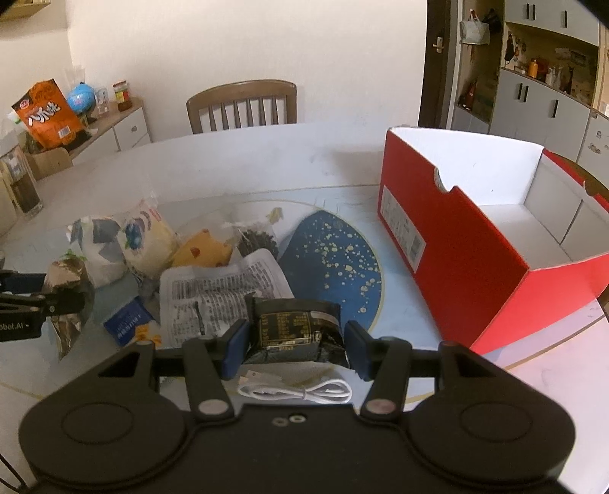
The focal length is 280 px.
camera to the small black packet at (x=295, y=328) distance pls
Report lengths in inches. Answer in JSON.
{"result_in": 5.7}
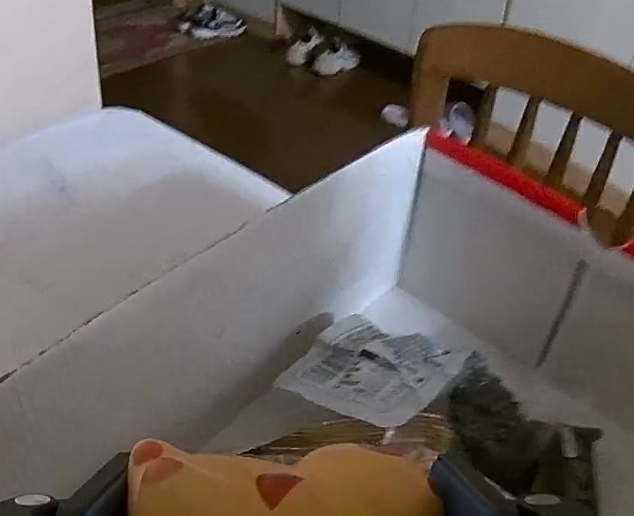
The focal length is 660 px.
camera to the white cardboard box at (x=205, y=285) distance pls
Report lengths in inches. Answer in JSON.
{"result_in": 9.9}
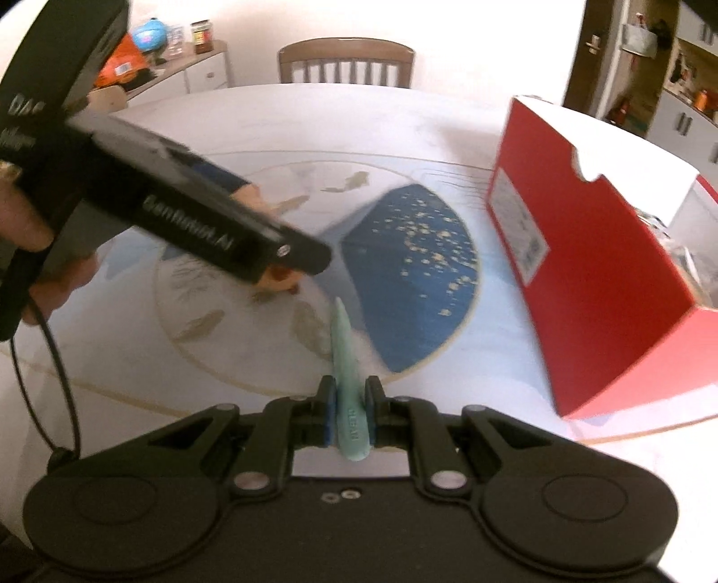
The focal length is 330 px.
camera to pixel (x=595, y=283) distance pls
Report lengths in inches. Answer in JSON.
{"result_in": 5.6}
